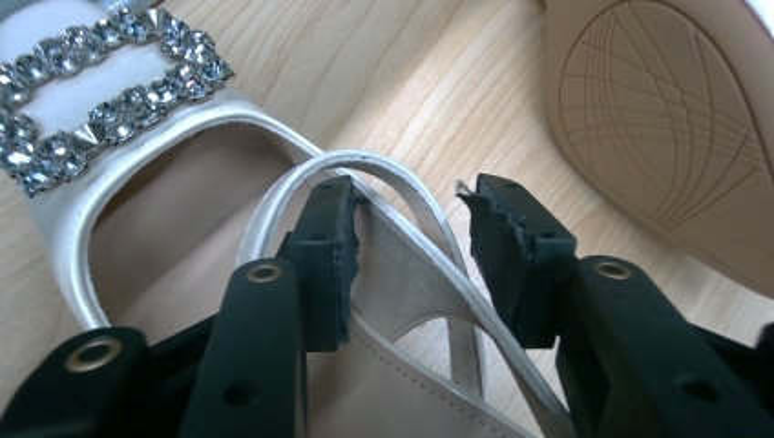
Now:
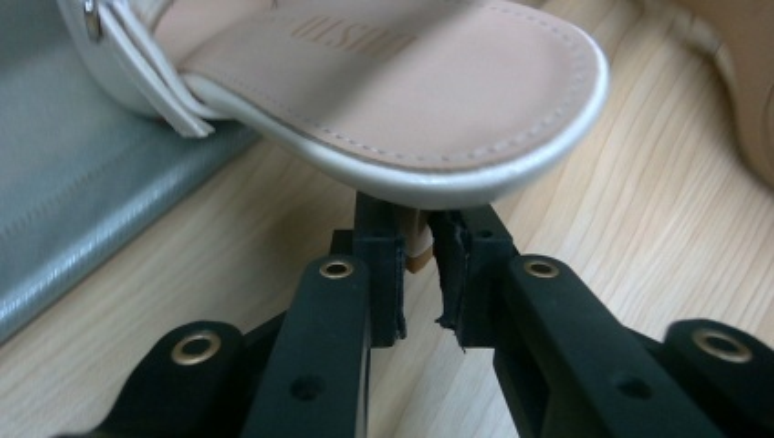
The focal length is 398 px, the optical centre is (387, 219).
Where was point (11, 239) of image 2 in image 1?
out of view
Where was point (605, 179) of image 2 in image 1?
[409, 146]
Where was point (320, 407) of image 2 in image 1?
on the gripper
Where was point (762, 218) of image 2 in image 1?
[552, 191]
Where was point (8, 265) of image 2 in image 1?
out of view
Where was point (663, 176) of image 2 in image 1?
[470, 145]
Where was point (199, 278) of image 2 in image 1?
out of view
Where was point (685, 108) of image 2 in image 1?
[515, 73]
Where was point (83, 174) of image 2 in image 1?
out of view
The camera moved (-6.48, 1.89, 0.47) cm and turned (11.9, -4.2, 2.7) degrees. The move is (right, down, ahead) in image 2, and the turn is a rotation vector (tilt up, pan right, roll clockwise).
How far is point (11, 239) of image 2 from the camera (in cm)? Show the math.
In image 1: out of view, so can't triangulate
Depth by eye ≈ 11.9 cm
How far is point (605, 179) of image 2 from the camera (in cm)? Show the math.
In image 1: (409, 146)
Lens distortion: small
With the camera's turn undone = (409, 146) rotated by (-11.9, 4.2, -2.7) degrees = (436, 228)
Disparity in x = 436 - 605 = -169 px
Pixels from centre = 436 - 387 = 49 px
Depth = (focal length × move right - pixels from centre × move ahead) / disparity = (398 × (-6.48) - 49 × 0.47) / (-169) = (-2579.04 - 23.03) / (-169) = -2602.07 / (-169) = 15.4 cm
